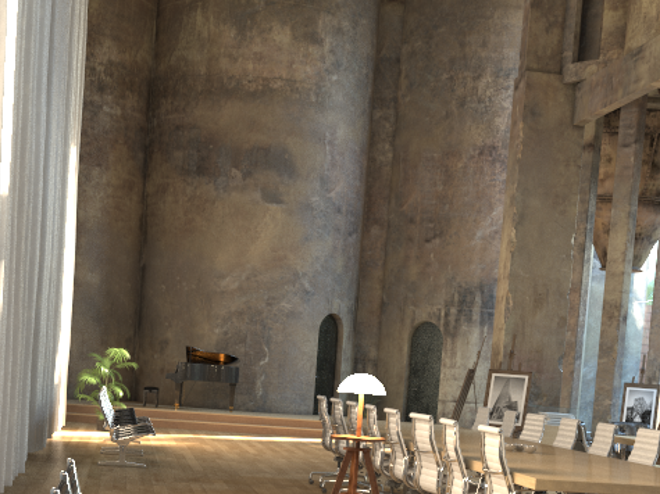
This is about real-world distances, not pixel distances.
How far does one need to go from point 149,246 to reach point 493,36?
8817 mm

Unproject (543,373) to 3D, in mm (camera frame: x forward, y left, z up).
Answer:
(20592, -3618, -2129)

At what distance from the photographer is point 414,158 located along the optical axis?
2846 centimetres

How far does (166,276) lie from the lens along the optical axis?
27.0 metres

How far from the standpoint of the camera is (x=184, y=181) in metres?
27.0

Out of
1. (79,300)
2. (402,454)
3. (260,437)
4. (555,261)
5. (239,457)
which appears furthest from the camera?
(79,300)

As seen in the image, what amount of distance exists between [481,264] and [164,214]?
23.1 ft

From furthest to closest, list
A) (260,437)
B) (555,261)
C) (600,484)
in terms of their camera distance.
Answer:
(260,437), (555,261), (600,484)

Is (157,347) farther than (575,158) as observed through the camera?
Yes

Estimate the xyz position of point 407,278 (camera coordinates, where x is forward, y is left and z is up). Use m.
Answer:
(28.12, -1.77, -0.72)

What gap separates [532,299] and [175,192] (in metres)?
9.53

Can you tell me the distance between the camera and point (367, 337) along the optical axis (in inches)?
1130

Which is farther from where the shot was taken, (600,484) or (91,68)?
(91,68)

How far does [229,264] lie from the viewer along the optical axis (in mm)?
26442

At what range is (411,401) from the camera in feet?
91.2

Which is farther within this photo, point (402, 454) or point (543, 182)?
point (543, 182)

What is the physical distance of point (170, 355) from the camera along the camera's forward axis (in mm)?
26654

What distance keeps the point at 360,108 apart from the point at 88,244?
678cm

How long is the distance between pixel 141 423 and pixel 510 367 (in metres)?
5.93

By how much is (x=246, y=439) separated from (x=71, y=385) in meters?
5.82

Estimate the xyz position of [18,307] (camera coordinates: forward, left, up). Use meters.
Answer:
(10.63, 2.68, -0.52)

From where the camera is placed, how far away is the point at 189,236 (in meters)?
26.8

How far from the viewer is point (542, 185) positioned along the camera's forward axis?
20.9 metres
